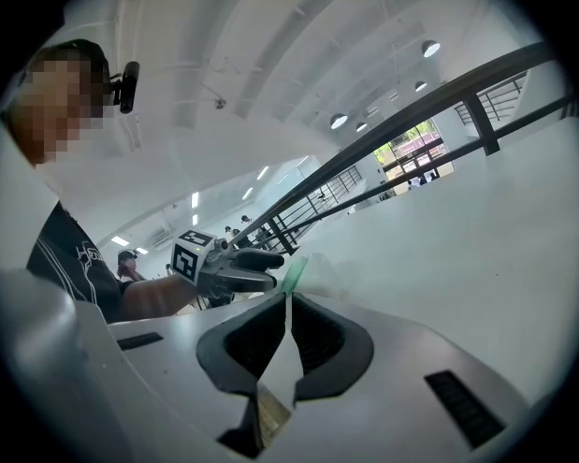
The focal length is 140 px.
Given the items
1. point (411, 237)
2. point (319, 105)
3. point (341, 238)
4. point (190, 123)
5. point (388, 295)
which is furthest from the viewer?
point (319, 105)

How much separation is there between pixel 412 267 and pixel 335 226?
0.409 metres

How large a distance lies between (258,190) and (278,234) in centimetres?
523.5

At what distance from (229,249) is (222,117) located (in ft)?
12.693

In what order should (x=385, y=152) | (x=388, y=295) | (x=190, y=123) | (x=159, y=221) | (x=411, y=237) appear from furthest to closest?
(x=385, y=152), (x=159, y=221), (x=190, y=123), (x=411, y=237), (x=388, y=295)

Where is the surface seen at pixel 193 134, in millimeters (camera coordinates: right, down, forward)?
(-1980, -1983, 2185)

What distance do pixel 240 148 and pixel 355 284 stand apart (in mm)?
3608

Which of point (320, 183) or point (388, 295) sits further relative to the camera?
point (320, 183)

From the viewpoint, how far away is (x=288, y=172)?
18.401 feet

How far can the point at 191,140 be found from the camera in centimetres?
217.3

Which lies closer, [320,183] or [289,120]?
[320,183]

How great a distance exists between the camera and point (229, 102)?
2.291 metres

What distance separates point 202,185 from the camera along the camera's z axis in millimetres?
2352

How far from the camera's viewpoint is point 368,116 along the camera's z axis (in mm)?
4264

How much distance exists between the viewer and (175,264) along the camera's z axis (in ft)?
0.650

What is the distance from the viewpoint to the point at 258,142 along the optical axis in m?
3.235

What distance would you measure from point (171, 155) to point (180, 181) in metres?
0.563

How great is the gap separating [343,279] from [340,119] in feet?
13.414

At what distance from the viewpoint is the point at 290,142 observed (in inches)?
157.36

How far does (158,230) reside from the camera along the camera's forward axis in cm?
426.5

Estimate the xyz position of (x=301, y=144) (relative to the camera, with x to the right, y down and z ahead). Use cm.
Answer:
(42.0, -299.8, 435.6)

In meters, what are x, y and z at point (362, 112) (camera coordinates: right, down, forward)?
(2.927, -4.732, 4.200)

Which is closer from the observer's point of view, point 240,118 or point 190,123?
point 190,123
